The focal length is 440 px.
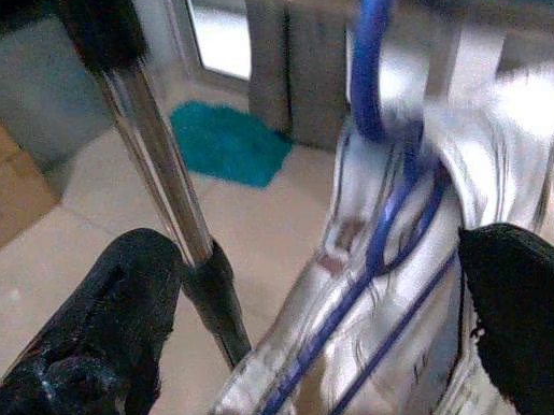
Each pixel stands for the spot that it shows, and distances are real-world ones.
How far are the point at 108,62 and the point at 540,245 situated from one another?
0.498 ft

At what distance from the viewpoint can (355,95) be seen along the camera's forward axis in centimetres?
10.5

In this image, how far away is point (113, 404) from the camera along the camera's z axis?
0.066 m

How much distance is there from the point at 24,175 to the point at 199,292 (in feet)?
3.584

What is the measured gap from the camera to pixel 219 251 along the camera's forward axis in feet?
0.822

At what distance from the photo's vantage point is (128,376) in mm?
69

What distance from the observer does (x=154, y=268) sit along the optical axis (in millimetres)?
88

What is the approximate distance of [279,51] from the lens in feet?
3.316

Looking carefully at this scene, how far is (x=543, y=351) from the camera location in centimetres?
7.4

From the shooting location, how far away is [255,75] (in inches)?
42.87

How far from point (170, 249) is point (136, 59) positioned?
102 millimetres

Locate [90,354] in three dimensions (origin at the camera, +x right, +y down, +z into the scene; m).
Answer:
(-0.027, 0.022, 0.064)

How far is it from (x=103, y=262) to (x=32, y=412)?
1.13 inches

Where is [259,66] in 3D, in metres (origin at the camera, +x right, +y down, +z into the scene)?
(-0.040, -0.344, 1.057)

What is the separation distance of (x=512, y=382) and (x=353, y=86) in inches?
2.86

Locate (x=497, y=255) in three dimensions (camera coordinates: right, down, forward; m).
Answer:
(0.045, 0.010, 0.087)

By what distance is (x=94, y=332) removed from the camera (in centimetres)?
6.7
